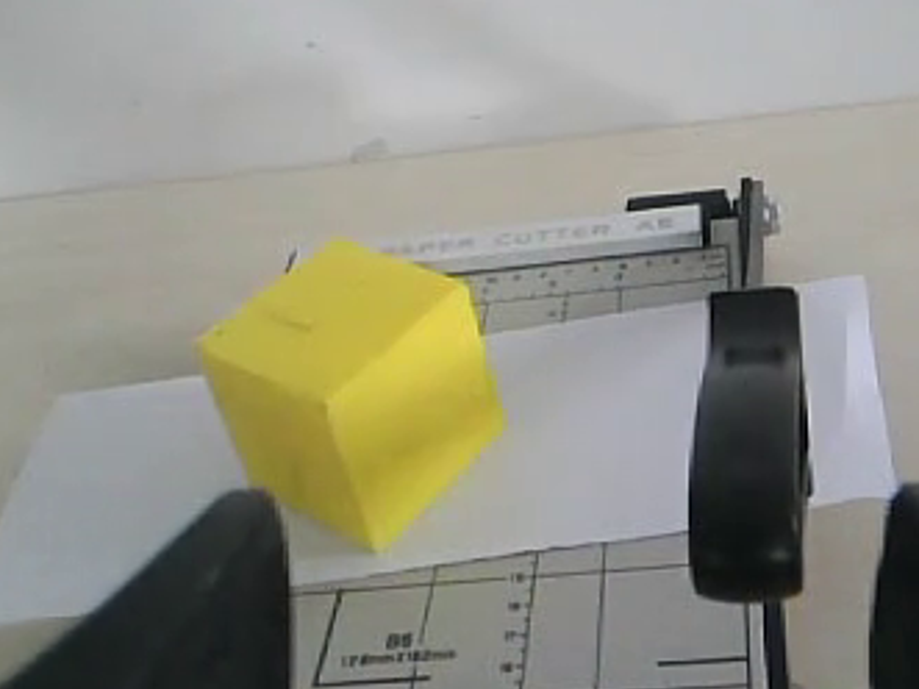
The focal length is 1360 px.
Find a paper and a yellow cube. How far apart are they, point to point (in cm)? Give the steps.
Paper: pixel (587, 468), depth ≈ 42.3 cm
Yellow cube: pixel (353, 387), depth ≈ 38.3 cm
Difference across the image ≈ 7.2 cm
Depth difference = 42.3 - 38.3 = 4.0 cm
Distance = √(difference across the image² + depth difference²) = √(7.2² + 4.0²) = 8.2 cm
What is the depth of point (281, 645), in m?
0.114
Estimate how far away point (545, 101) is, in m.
0.662
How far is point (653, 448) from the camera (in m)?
0.424
